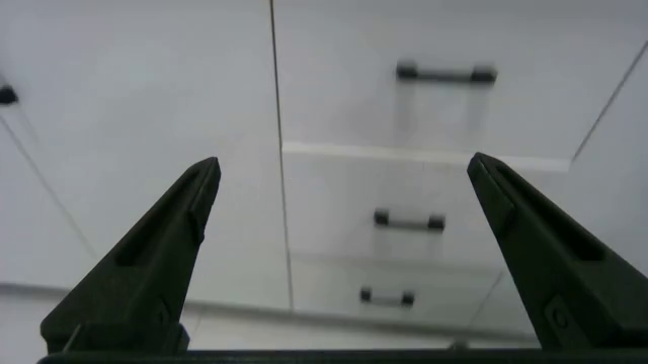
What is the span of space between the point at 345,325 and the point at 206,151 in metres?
0.510

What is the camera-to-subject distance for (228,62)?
1.207ft

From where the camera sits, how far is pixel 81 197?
20.39 inches

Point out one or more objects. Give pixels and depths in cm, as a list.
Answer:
- drawer fronts (403,165): 43.5 cm

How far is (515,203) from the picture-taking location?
102 millimetres

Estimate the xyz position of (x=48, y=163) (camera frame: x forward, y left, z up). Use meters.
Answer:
(0.481, 0.399, 0.035)

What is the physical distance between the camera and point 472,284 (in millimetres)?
587

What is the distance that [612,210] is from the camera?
46.7 centimetres

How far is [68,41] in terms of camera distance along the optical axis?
1.209 ft

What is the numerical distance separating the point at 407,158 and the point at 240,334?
1.814 ft

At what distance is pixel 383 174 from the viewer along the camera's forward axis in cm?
44.7

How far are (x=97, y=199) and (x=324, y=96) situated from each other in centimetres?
39.8

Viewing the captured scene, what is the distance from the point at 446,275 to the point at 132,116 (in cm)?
53.9

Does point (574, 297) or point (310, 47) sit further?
point (310, 47)

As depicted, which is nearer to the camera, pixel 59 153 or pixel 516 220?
pixel 516 220

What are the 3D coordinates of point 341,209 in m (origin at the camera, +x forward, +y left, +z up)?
(0.492, -0.029, -0.034)

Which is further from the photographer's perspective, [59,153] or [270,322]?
[270,322]

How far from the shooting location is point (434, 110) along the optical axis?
0.387 meters
